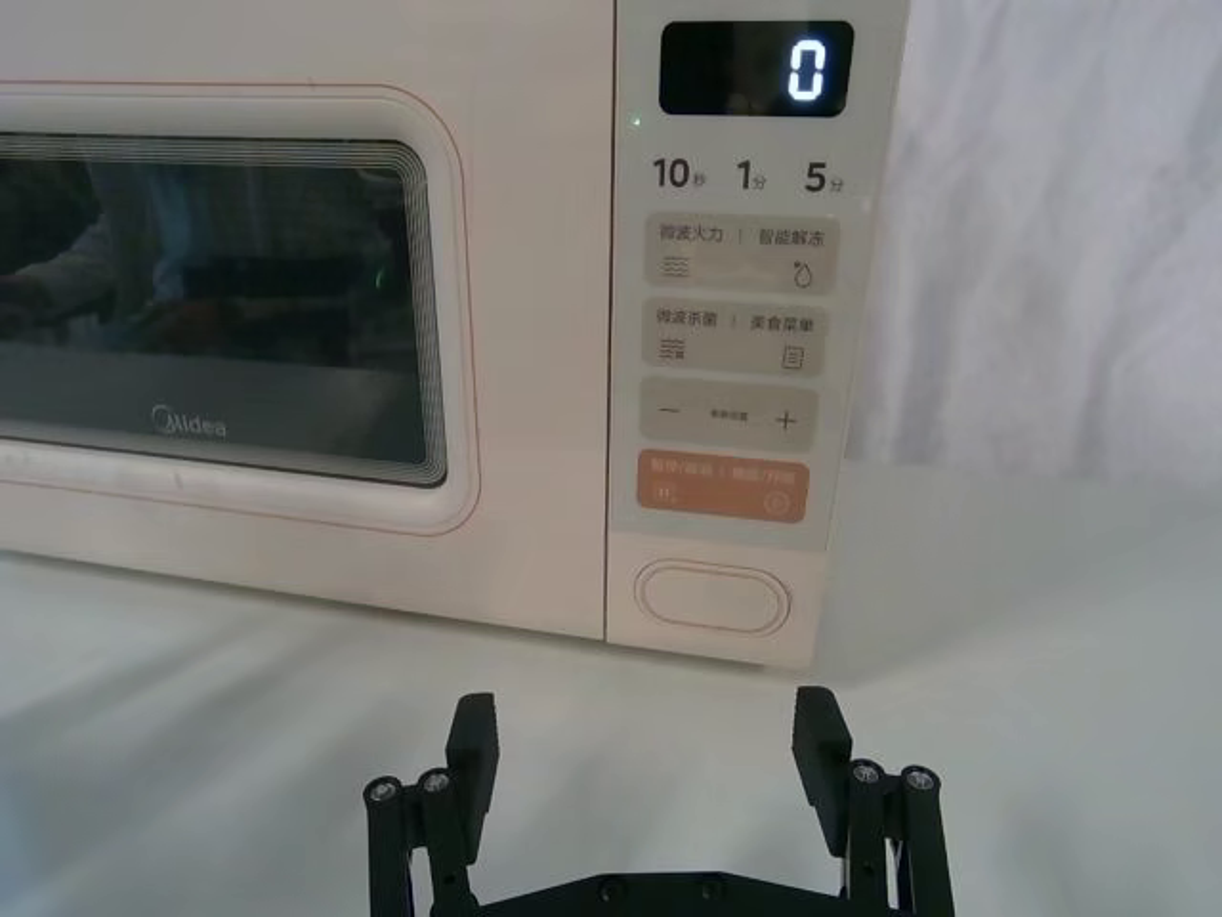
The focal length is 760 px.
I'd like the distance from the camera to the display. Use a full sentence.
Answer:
The camera sees the display at a depth of 21 cm.
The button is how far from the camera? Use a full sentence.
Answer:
The button appears at a camera distance of 28 cm.
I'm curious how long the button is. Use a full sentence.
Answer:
The object referred to as the button is roughly 6 cm long.
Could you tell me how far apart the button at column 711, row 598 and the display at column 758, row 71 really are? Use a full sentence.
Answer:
The distance from the button to the display is 17 cm.
